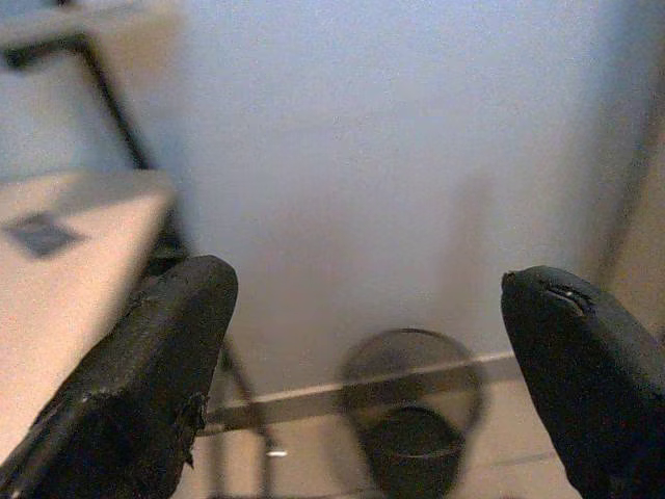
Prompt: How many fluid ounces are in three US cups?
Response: Three US cups hold 24 US fluid ounces.

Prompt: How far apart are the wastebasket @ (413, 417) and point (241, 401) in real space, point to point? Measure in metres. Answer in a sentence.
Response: The segment joining the wastebasket @ (413, 417) and point (241, 401) has a length of 0.362 m.

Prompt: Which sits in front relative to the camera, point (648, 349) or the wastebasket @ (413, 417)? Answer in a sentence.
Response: In this photo, of point (648, 349) and the wastebasket @ (413, 417), the one closer to the camera is point (648, 349).

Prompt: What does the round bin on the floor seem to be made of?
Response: Dark wire mesh

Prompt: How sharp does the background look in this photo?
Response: Blurry and grainy

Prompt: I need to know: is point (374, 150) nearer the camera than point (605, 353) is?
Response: Nope

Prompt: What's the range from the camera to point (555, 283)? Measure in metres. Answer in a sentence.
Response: Seen from the camera, point (555, 283) lies at a depth of 0.081 m.

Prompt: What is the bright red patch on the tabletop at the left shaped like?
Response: The patch on the tabletop is grey rather than red, and it's shaped like a diamond.

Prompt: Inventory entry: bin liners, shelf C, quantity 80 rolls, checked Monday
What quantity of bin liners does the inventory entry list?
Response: 80 rolls

